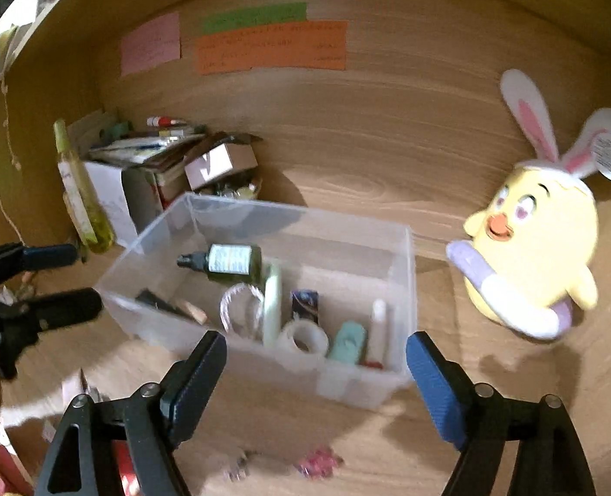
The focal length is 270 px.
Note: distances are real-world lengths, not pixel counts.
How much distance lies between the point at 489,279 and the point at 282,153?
29.2 cm

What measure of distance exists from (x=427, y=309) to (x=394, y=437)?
5.63 inches

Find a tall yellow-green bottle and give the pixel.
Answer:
[79,200]

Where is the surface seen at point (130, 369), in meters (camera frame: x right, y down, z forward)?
(-0.173, 0.115, 0.201)

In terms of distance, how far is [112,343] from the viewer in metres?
0.22

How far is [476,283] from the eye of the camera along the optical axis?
20.0cm

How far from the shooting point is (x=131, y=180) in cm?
26.8

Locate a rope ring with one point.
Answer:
(242, 308)

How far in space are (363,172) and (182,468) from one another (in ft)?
1.23

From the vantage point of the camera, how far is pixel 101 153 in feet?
0.96

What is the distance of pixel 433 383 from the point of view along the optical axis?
0.248ft

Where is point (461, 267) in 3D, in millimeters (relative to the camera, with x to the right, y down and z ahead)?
(150, 17, 225)

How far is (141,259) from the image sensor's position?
0.763 feet

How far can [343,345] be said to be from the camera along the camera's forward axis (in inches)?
8.39

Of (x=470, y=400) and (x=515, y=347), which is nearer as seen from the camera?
(x=470, y=400)

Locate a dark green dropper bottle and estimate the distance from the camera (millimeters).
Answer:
[233,260], 254 millimeters

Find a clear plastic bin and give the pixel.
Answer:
(363,386)

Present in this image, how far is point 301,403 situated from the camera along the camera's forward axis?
189 millimetres

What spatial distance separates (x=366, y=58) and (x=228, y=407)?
14.72 inches

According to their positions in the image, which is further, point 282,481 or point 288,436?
point 288,436

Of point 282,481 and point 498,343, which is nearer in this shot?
point 282,481
